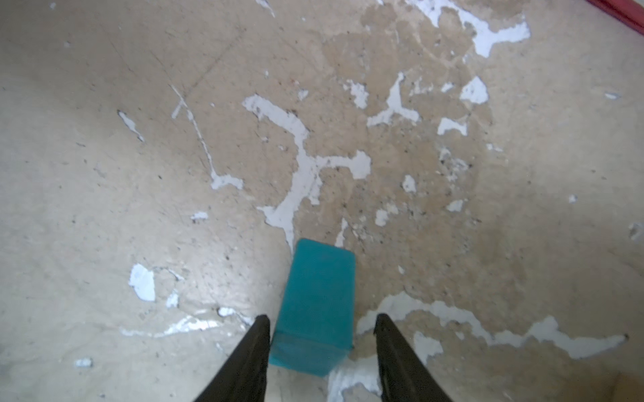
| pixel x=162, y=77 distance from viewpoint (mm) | 114 |
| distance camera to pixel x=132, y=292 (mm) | 108 |
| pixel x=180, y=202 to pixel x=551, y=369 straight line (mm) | 204 |
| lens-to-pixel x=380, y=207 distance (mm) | 116 |
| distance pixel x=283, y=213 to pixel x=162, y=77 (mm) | 89 |
